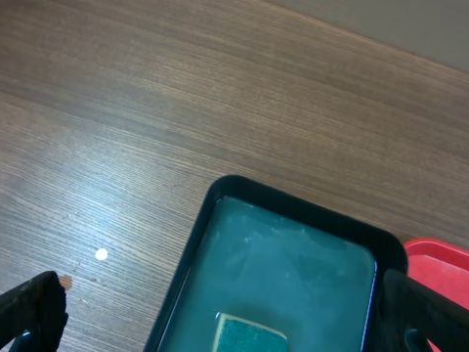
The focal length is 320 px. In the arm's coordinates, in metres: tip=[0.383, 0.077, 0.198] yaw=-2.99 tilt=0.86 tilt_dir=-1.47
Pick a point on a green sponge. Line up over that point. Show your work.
Green sponge: pixel (242, 336)
Spot straight below the gripper: (204, 303)
Gap right in the picture ≈ 0.031 m
Gap up in the picture ≈ -0.025 m
Picture right, in the arm's axes = (cos(yaw), sin(yaw)) = (cos(-2.99), sin(-2.99)) = (-0.989, -0.151)
Picture up, in the arm's axes = (-sin(yaw), cos(yaw)) = (0.151, -0.989)
Move = gap right × picture right + gap up × picture up = 0.031 × (-0.989, -0.151) + (-0.025) × (0.151, -0.989) = (-0.034, 0.020) m
Goal = tip + move = (0.383, 0.077) + (-0.034, 0.020) = (0.349, 0.097) m
Distance to move = √((-0.034)² + 0.020²) = 0.039 m
Lined up before moving (within 0.02 m)? 0.039 ≥ 0.02, so no
